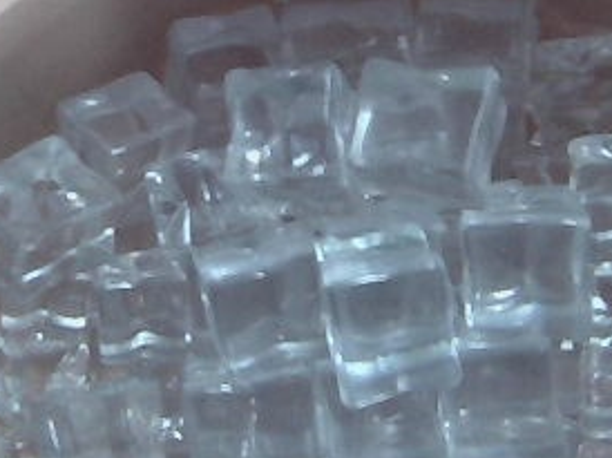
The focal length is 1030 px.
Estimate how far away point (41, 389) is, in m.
0.210
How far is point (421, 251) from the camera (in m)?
0.191
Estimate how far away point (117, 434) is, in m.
0.203
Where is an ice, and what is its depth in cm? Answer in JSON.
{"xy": [389, 327], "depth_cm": 19.3}
